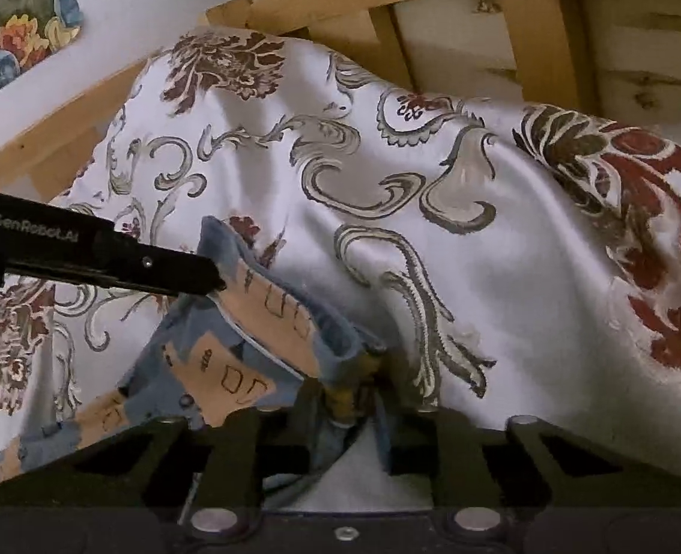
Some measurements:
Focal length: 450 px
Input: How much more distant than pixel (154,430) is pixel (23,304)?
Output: 261 mm behind.
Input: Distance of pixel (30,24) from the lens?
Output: Approximately 478 mm.
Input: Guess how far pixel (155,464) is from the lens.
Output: About 68 mm.
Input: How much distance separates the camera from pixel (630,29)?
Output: Roughly 196 mm from the viewpoint.
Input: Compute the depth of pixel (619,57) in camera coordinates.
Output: The camera is 214 mm from pixel (619,57).
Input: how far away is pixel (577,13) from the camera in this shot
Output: Estimated at 206 mm.
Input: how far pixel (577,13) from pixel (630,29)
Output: Around 34 mm.
